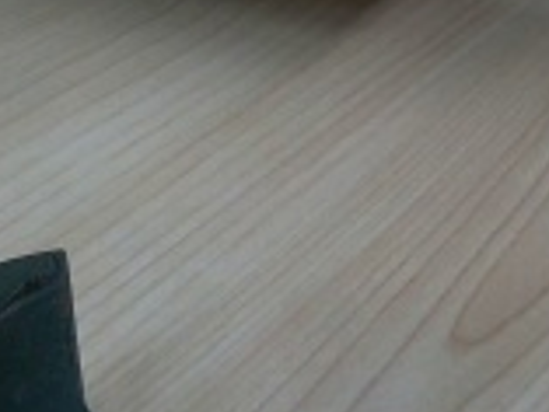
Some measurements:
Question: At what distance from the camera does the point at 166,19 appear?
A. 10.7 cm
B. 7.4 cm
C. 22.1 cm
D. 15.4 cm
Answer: C

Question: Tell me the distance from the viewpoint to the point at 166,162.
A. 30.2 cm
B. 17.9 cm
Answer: B

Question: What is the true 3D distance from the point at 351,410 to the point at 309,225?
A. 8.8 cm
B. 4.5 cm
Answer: B

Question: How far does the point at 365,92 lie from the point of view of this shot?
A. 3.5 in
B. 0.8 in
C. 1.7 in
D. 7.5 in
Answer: D

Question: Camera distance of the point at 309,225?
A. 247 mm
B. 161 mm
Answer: B

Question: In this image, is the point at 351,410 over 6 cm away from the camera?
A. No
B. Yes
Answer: B

